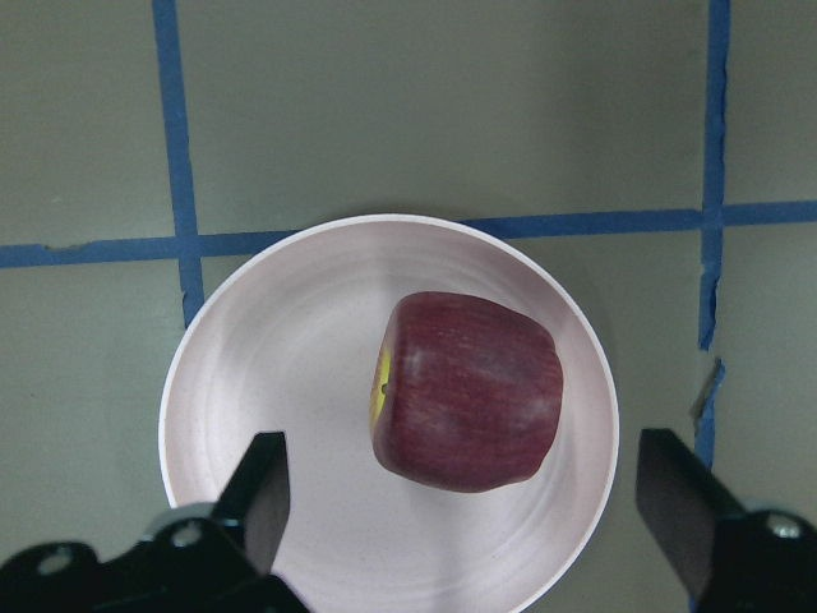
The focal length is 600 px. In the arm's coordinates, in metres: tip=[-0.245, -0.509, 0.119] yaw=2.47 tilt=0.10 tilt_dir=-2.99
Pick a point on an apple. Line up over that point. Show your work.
Apple: at (466, 388)
Going straight down, the gripper lands at: (448, 403)
Gap right in the picture ≈ 0.007 m
Gap up in the picture ≈ 0.004 m
Picture right, in the arm's axes = (cos(yaw), sin(yaw)) = (cos(2.47), sin(2.47)) = (-0.783, 0.622)
Picture up, in the arm's axes = (-sin(yaw), cos(yaw)) = (-0.622, -0.783)
Move = gap right × picture right + gap up × picture up = 0.007 × (-0.783, 0.622) + 0.004 × (-0.622, -0.783) = (-0.008, 0.001) m
Target = tip + move = (-0.245, -0.509) + (-0.008, 0.001) = (-0.253, -0.508) m
Distance to move = √((-0.008)² + 0.001²) = 0.008 m
Lined up already (within 0.02 m)? 0.008 < 0.02, so yes
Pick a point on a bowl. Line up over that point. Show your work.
Bowl: at (276, 354)
Going straight down, the gripper lands at: (448, 403)
Gap right in the picture ≈ -0.071 m
Gap up in the picture ≈ 0.002 m
Picture right, in the arm's axes = (cos(yaw), sin(yaw)) = (cos(2.47), sin(2.47)) = (-0.783, 0.622)
Picture up, in the arm's axes = (-sin(yaw), cos(yaw)) = (-0.622, -0.783)
Move = gap right × picture right + gap up × picture up = -0.071 × (-0.783, 0.622) + 0.002 × (-0.622, -0.783) = (0.054, -0.046) m
Target = tip + move = (-0.245, -0.509) + (0.054, -0.046) = (-0.191, -0.555) m
Distance to move = √(0.054² + (-0.046)²) = 0.071 m
Lined up already (within 0.02 m)? 0.071 ≥ 0.02, so no
